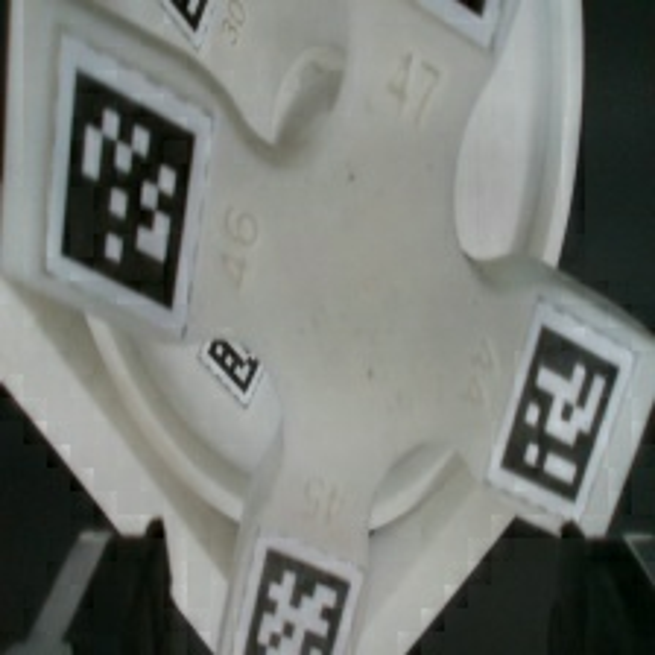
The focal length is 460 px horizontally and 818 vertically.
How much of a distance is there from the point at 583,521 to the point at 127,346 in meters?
0.166

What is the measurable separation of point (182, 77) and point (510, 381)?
7.1 centimetres

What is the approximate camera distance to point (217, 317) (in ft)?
0.287

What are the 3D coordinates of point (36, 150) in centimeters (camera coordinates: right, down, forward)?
(-5.0, -1.6, 7.8)

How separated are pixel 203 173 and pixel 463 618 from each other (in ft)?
0.737

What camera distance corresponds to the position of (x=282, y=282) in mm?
87

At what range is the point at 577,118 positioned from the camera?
0.595 feet

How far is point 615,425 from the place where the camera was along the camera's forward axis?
10.2 cm

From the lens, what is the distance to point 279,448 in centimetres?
9.7

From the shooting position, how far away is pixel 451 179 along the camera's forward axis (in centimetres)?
8.5

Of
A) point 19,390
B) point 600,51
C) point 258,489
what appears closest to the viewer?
point 258,489

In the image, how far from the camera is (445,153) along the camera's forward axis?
0.084 m

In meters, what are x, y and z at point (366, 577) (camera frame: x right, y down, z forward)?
(0.008, 0.032, 0.104)

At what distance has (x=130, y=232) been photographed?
8.3cm

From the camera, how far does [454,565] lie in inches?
8.23

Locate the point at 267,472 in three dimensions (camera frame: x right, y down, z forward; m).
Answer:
(-0.014, 0.019, 0.102)

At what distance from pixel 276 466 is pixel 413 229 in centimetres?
4.0

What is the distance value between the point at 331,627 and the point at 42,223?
0.075m

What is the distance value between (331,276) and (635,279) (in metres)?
0.195

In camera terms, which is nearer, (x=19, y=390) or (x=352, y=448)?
(x=352, y=448)

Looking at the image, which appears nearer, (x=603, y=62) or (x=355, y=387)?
(x=355, y=387)

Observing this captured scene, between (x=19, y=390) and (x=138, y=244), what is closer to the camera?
(x=138, y=244)

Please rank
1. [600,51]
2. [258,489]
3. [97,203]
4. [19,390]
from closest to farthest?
1. [97,203]
2. [258,489]
3. [19,390]
4. [600,51]
